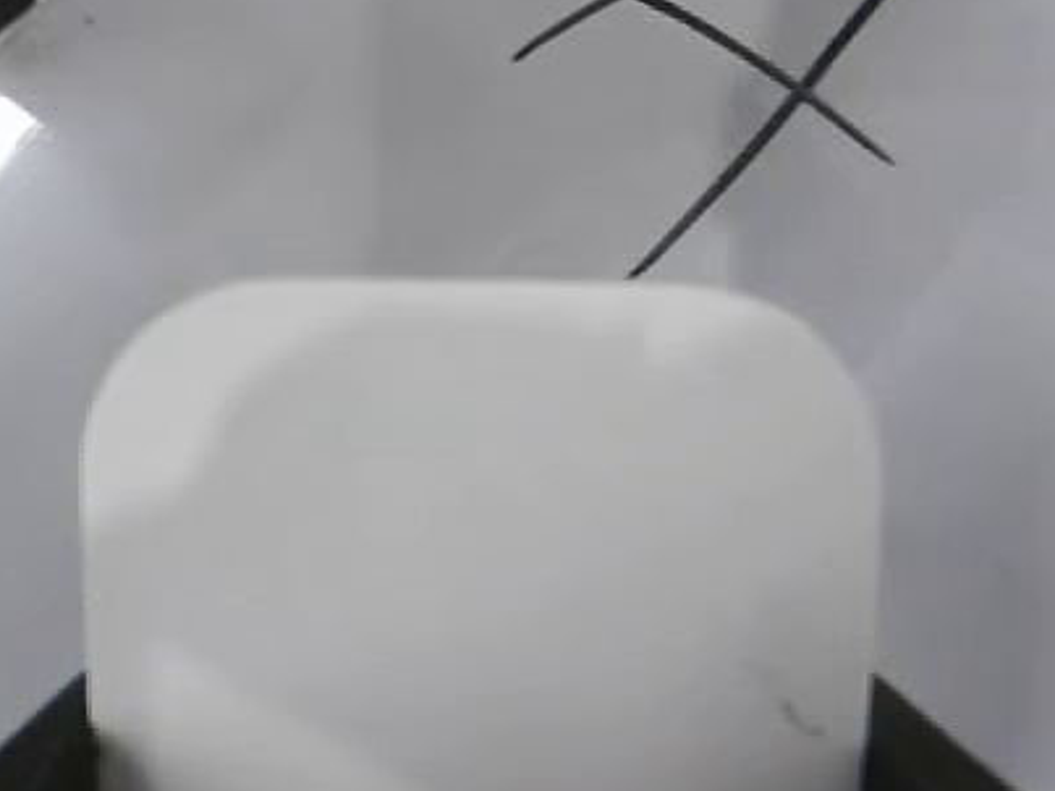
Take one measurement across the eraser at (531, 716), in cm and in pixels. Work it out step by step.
Physical span ≈ 6.2 cm
Edge pixels: (92, 716), (867, 716)
Span in the image = 867 - 92 = 775 px
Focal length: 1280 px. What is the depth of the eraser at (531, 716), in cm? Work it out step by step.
Depth = focal length * physical span / span in the image = 1280 * 6.2 / 775 = 10.2 cm
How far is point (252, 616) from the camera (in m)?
0.101
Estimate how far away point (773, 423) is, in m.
0.099
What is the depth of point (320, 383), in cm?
10.0
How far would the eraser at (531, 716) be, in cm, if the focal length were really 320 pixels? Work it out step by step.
Depth = focal length * physical span / span in the image = 320 * 6.2 / 775 = 2.6 cm
